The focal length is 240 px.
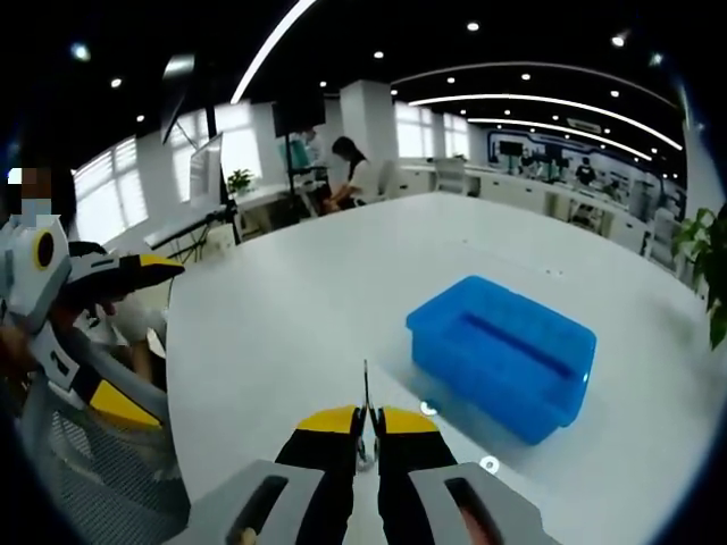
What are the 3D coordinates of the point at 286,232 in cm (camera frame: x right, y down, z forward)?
(-23.2, -17.4, 66.4)

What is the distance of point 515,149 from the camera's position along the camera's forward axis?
12.451ft

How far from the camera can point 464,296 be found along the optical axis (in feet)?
0.852

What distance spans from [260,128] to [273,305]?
4674 mm

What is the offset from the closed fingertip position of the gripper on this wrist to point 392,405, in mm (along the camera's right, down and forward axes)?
(19, 37, 65)

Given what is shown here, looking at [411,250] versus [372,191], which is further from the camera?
[372,191]

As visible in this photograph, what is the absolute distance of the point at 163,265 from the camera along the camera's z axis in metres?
0.160

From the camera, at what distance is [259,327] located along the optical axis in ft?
0.976

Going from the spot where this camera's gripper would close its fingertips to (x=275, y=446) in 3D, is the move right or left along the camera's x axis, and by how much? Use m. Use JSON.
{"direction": "left", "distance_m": 0.079}

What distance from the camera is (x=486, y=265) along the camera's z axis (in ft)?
1.295

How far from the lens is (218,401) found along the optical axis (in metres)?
0.195

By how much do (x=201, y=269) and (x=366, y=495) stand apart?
59.3 cm

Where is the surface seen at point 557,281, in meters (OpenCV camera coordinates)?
(0.341, -0.019, 0.330)

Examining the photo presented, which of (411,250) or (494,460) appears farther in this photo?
(411,250)

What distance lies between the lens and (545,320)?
19.7 cm

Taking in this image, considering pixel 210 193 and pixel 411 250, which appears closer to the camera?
pixel 411 250

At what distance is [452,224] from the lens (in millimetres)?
605

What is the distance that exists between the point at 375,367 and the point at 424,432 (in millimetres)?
156

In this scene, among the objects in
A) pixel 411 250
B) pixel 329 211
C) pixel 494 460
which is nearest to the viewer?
pixel 494 460

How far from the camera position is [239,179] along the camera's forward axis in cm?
253.3

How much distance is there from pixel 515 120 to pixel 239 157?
6066 mm

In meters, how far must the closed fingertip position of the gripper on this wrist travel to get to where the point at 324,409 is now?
0.088

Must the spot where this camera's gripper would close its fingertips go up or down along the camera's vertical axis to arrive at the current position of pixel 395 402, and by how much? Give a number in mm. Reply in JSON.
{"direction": "down", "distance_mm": 35}

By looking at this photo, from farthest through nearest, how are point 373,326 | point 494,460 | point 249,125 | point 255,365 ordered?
point 249,125, point 373,326, point 255,365, point 494,460

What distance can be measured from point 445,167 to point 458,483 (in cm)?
318.2

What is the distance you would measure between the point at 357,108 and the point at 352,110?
0.139 meters

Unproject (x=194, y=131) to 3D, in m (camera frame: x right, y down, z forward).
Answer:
(-2.971, -2.790, 2.661)
